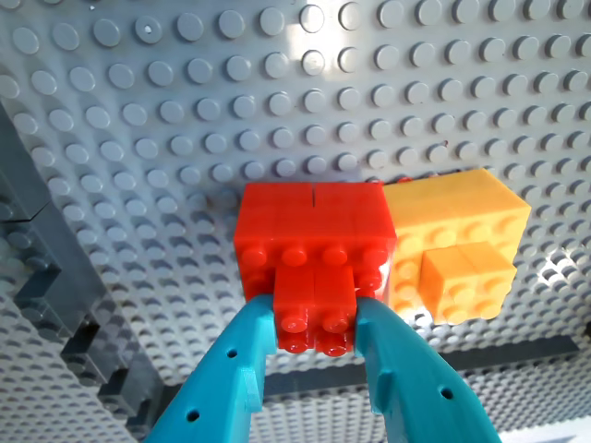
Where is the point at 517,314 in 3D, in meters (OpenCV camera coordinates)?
(0.086, 0.038, 0.128)

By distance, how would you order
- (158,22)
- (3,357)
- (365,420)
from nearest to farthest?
(158,22), (3,357), (365,420)

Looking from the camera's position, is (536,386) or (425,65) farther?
(536,386)

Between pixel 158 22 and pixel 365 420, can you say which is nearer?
pixel 158 22

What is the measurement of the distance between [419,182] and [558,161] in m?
0.04

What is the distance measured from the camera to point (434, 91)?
74 millimetres

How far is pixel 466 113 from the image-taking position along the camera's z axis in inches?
3.05

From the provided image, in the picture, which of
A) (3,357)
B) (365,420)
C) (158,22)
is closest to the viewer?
(158,22)

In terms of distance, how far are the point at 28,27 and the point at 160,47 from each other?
25mm

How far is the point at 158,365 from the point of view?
0.12 metres

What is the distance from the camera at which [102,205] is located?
0.08 m

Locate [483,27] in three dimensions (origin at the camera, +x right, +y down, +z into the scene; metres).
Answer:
(0.038, -0.040, 0.068)

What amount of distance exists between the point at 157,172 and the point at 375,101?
5.4 cm

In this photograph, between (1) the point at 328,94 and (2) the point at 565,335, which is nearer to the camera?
(1) the point at 328,94

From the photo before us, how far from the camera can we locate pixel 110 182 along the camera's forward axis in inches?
3.16

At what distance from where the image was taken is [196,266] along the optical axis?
9.6 centimetres

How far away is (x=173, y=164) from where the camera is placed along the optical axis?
0.259 ft

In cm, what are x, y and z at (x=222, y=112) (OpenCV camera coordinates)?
(-1.8, -2.4, 7.3)

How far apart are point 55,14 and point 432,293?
9.5cm

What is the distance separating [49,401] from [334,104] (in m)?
0.16

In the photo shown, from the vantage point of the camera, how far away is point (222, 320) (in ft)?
0.36

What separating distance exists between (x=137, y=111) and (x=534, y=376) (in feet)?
0.66

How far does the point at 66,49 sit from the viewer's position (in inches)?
2.50
